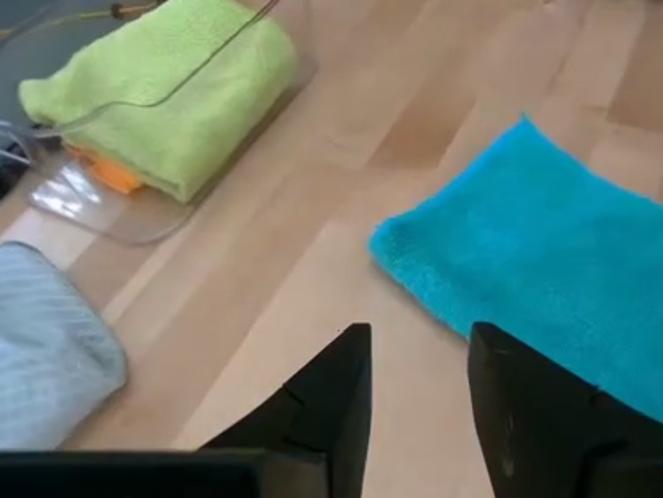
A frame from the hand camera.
How far are the pincers' tips from the lime green towel @ (x=173, y=139)? Measure in inches. 11.9 inches
To get my fingers lined up with the turquoise towel @ (x=536, y=251), which way and how far do I move sideways? Measure in inches. 3.4 inches right
Tell me the along-axis distance from the gripper's tips to the turquoise towel @ (x=536, y=251). Measure in inches. 7.7 inches
